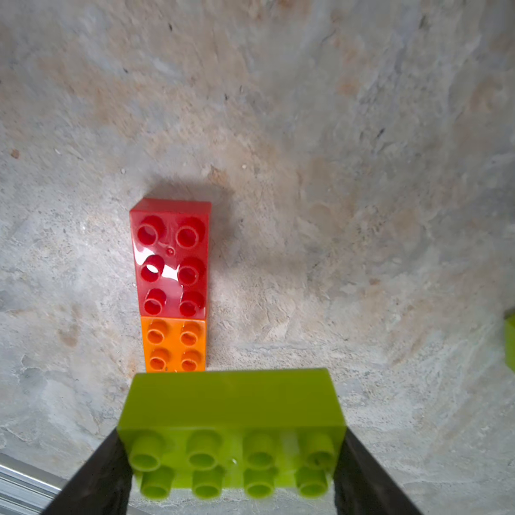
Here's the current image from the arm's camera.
### What distance is the lime brick seen at (x=248, y=430) from the robot's fingertips? Use a full sentence.
The distance from the fingertips to the lime brick seen at (x=248, y=430) is 2.1cm.

### What distance is the orange brick seen at (x=174, y=338) from the robot's fingertips? Use a full sentence.
The distance from the fingertips to the orange brick seen at (x=174, y=338) is 5.8cm.

